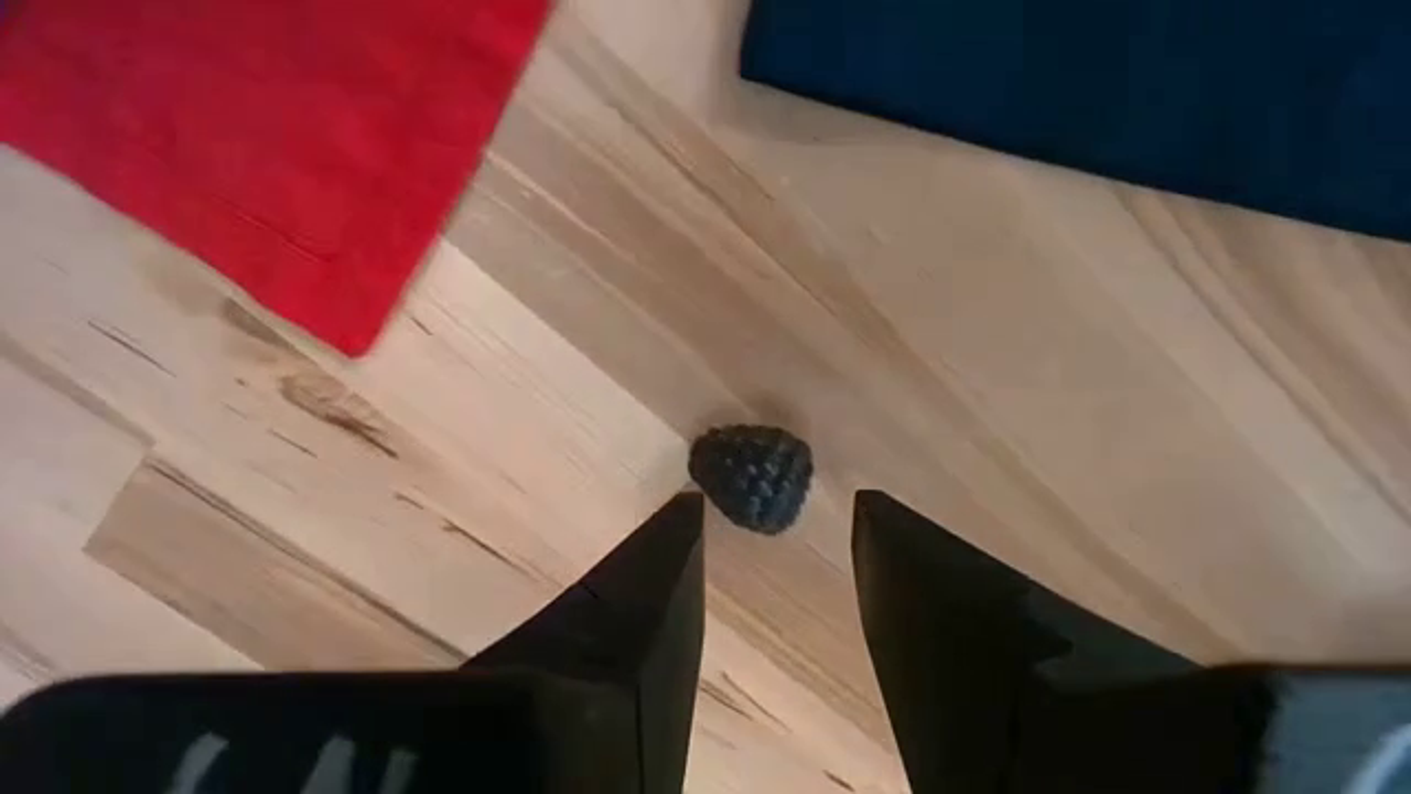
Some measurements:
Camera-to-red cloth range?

0.144 m

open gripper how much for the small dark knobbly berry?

0.026 m

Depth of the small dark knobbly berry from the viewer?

0.150 m

